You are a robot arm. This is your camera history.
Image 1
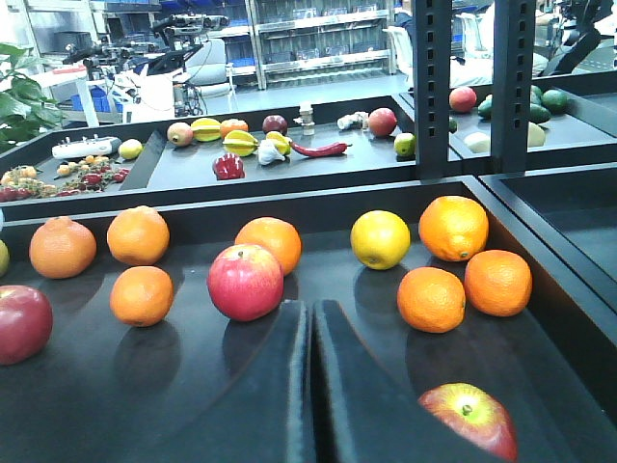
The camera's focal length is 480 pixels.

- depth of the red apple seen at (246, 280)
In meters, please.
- 0.58 m.
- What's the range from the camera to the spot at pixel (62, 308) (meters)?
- 0.71 m.
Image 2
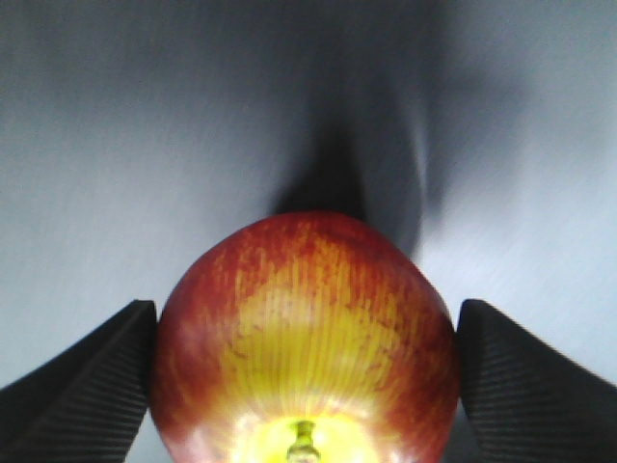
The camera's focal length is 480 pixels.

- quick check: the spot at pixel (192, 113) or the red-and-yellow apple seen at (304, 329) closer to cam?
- The red-and-yellow apple seen at (304, 329).
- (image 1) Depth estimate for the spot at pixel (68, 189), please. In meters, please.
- 1.17 m.
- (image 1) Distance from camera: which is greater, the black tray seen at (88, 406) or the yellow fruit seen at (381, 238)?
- The yellow fruit.
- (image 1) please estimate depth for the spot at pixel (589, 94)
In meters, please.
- 1.50 m.
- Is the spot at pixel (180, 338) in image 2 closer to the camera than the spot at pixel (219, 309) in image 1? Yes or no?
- Yes.
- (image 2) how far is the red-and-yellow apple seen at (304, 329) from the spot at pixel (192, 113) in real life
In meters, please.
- 0.09 m.
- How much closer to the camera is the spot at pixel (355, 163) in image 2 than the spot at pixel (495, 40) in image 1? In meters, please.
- 0.61 m.
